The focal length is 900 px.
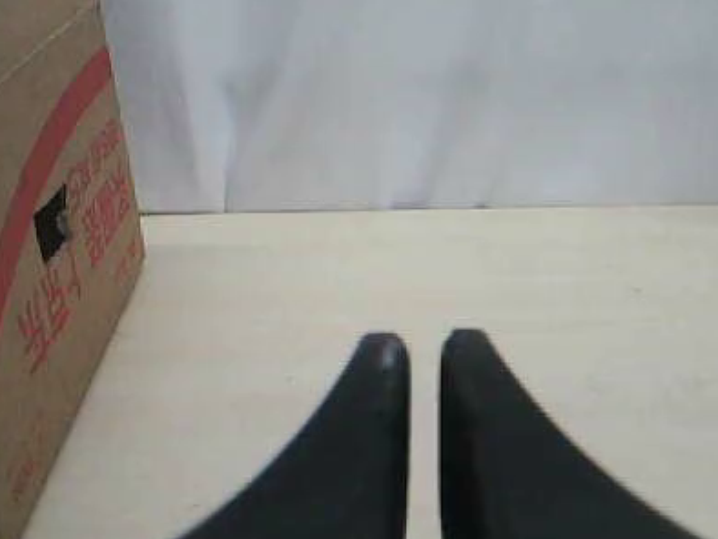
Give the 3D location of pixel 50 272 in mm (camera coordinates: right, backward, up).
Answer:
(-146, -435, -1)

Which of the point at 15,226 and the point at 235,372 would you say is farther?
the point at 235,372

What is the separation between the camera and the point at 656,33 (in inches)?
25.02

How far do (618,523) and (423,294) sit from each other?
0.504 meters

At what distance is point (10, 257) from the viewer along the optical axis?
386 mm

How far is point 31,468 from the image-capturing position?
41.0 cm

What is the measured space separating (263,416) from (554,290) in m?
0.214

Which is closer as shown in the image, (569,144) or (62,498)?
(62,498)

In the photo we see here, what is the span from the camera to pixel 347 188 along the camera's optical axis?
68.7cm

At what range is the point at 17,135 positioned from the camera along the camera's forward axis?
1.300 ft

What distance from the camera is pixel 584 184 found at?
691 millimetres

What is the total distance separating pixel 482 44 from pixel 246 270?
23.3cm

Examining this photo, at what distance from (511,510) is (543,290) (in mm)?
516

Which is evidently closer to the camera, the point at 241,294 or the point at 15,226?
the point at 15,226

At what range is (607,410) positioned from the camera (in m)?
0.468

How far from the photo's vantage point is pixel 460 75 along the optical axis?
2.123 ft

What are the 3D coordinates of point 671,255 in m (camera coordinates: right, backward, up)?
(0.217, -0.618, 0.009)

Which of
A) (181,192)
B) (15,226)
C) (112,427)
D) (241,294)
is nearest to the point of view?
(15,226)

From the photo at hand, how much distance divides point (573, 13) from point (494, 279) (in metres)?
0.203

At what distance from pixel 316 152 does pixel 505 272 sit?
0.174 metres

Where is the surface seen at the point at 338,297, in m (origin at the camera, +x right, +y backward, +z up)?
(-0.013, -0.575, -0.018)

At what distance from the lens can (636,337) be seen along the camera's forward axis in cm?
52.6

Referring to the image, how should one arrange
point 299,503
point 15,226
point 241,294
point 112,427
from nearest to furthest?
point 299,503 → point 15,226 → point 112,427 → point 241,294
